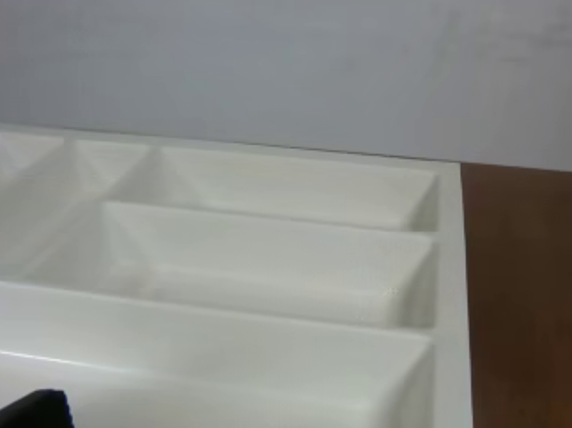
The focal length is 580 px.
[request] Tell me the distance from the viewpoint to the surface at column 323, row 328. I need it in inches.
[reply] Roughly 12.1 in
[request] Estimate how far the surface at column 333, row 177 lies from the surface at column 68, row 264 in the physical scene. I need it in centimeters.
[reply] Roughly 21.7 cm
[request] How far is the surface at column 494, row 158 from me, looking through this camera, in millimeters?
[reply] Roughly 597 mm
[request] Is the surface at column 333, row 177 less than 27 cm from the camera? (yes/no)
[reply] No
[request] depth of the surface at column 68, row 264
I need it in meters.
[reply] Roughly 0.405 m
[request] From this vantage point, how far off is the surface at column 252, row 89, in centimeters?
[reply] Roughly 62.3 cm
